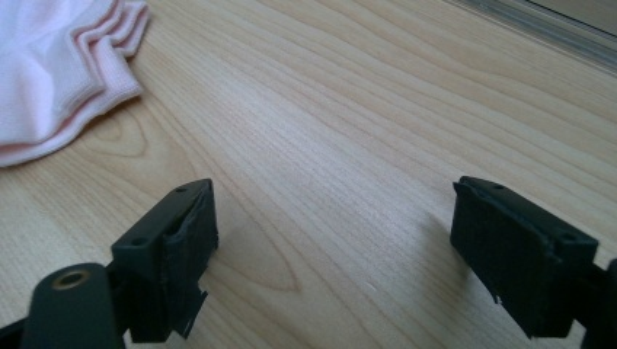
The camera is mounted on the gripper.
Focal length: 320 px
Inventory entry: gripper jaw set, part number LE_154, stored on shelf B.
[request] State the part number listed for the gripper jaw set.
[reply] The part number is LE_154.
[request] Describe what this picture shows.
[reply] A pale pink folded cloth item lies at the upper left of a light wood-grain surface, with the two black jaws of a gripper open in the foreground.
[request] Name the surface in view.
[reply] Light wood-grain surface
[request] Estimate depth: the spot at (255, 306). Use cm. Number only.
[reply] 9.4
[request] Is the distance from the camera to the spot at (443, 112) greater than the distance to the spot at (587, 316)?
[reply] Yes
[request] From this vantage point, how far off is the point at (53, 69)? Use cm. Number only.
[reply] 13.6
